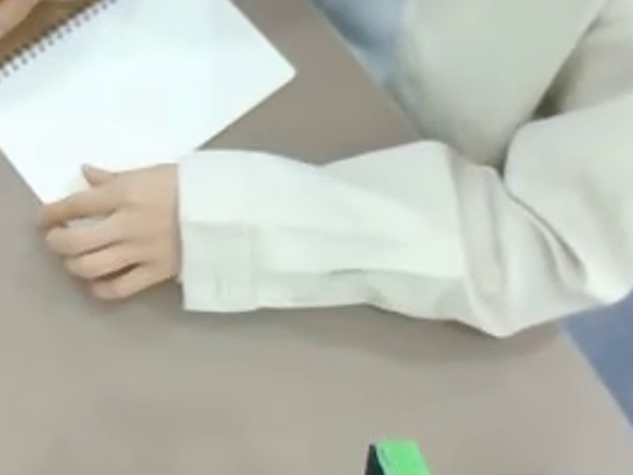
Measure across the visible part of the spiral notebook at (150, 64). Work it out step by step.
Real span: about 20.5 cm
Edge pixels: (15, 164), (231, 5)
Span in the image = sqrt((231 - 15)^2 + (164 - 5)^2) = 268 px
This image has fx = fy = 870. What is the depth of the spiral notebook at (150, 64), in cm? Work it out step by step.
Depth = focal length * real span / span in the image = 870 * 20.5 / 268 = 66.5 cm
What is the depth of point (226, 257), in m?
0.53
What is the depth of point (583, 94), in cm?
49.5
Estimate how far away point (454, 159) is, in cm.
56.5
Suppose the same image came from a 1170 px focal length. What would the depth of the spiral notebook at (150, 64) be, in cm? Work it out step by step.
Depth = focal length * real span / span in the image = 1170 * 20.5 / 268 = 89.5 cm
